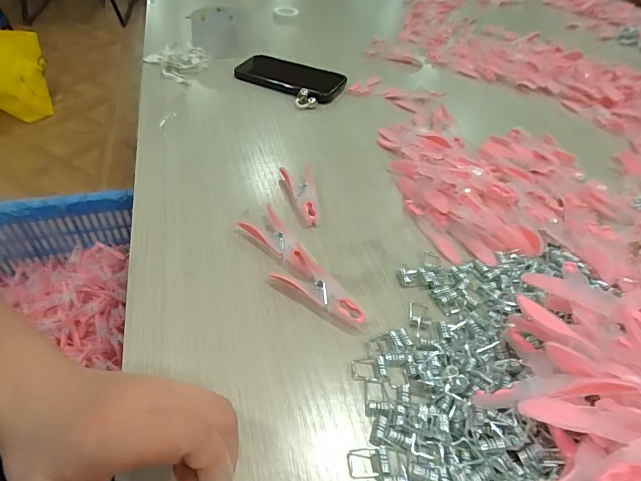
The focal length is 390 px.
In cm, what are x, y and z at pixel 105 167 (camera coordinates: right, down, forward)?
(-78.2, -26.6, 133.8)

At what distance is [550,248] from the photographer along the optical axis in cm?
36.6

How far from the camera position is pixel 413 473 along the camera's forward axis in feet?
0.735

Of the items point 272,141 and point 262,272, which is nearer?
point 262,272

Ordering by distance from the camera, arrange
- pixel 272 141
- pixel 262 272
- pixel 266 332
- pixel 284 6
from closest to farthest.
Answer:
pixel 266 332
pixel 262 272
pixel 272 141
pixel 284 6

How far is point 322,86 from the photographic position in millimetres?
530

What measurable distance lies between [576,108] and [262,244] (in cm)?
51.0

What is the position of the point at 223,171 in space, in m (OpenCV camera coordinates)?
(-0.102, -0.072, 0.398)

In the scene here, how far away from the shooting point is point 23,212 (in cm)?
74.0

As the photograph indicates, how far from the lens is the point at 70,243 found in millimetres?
833

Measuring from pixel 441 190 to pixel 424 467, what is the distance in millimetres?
248

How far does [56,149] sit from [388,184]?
1.450 meters

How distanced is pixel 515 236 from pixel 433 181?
8.6cm

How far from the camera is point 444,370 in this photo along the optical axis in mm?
265

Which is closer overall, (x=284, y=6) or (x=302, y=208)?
(x=302, y=208)

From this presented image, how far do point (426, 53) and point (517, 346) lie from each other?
0.534 meters

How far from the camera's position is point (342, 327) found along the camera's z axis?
0.288 meters

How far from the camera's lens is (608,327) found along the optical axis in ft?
0.890

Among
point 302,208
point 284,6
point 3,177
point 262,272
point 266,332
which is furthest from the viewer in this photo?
point 3,177

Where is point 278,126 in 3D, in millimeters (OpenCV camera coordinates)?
(-51, -135, 462)

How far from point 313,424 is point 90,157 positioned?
1.449 m

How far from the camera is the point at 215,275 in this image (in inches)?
12.11

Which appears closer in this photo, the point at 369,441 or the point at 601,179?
the point at 369,441
